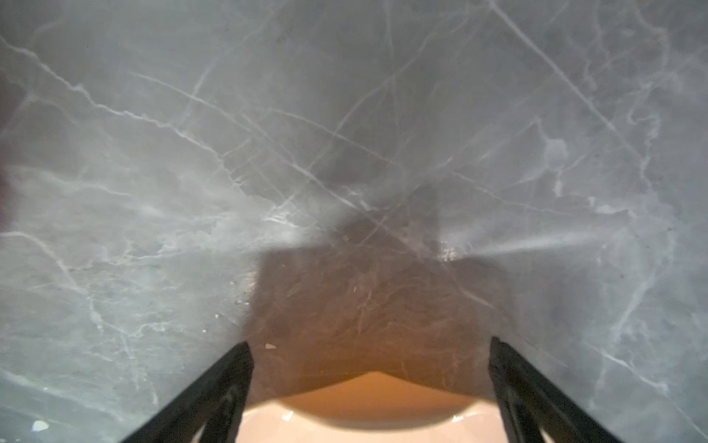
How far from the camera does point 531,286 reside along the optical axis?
134 mm

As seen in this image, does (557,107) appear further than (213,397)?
Yes

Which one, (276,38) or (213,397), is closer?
(213,397)

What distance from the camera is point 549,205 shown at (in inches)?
4.70

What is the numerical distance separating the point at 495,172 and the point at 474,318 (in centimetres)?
7.8

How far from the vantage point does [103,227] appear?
0.394ft

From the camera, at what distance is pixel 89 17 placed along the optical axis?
9.3 centimetres

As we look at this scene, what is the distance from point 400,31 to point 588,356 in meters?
0.199

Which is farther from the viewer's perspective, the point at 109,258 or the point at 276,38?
the point at 109,258

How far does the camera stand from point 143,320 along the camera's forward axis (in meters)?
0.139

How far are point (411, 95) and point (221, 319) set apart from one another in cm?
14.8

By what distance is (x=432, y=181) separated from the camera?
11.5 cm

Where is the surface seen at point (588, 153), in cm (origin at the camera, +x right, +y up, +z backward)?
(9.9, 2.5, -11.2)

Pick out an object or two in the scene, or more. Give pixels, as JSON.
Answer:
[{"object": "peach-pink scalloped plate", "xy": [368, 414]}]

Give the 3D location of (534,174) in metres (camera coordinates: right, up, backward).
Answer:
(0.076, 0.017, -0.114)

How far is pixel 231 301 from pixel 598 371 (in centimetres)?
22.4

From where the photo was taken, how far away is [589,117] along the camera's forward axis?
0.107 metres

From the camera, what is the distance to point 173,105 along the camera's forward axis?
10.3 cm
